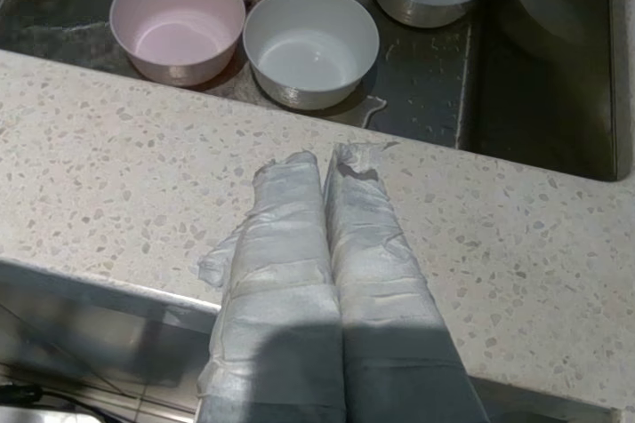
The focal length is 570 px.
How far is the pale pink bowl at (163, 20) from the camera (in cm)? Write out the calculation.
Real size ≈ 12.2 cm
Edges: (111, 7), (237, 39)
Apparent size = √((237 − 111)² + (39 − 7)²) = 130 px
Distance from the camera = focal length × real size / apparent size = 570 × 12.2 / 130 = 53.5 cm
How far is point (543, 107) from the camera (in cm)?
37.4
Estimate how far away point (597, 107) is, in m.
0.302
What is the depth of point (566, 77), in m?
0.347
